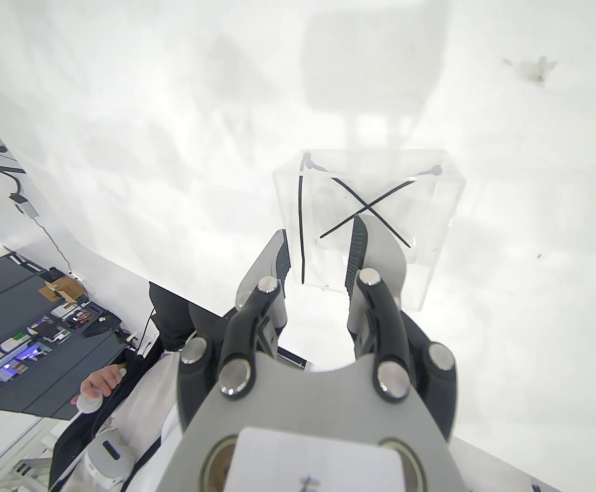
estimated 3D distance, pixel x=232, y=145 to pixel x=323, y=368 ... 35 centimetres
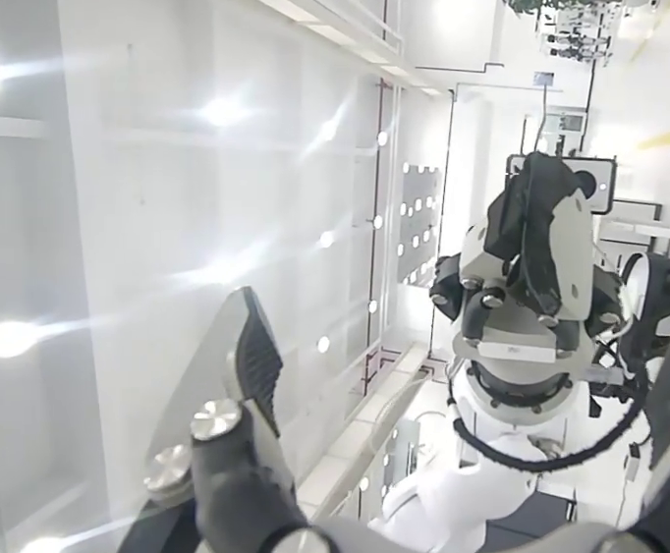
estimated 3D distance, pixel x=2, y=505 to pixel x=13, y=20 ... 439 centimetres
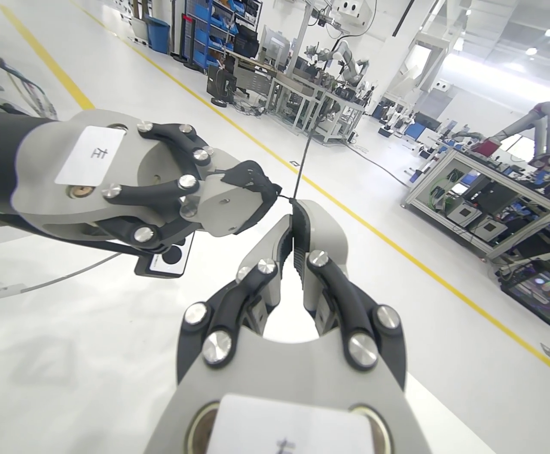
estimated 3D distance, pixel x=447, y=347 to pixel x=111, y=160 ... 187 centimetres
